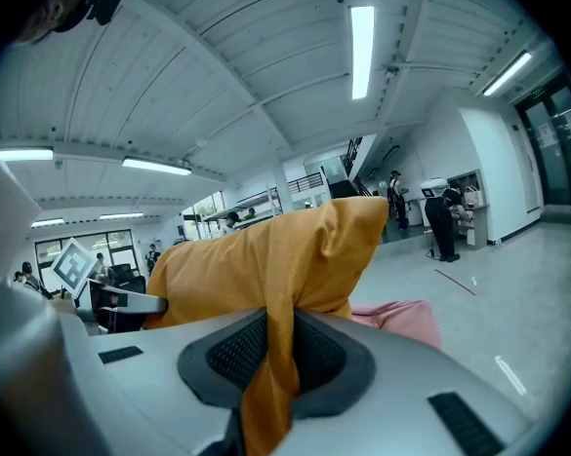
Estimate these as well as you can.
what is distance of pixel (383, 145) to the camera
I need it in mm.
3674 mm
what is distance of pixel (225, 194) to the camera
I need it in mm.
5421 mm
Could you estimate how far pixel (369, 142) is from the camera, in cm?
326.1 cm
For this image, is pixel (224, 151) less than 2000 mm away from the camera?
No
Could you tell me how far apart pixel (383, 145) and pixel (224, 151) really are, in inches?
172.0 in
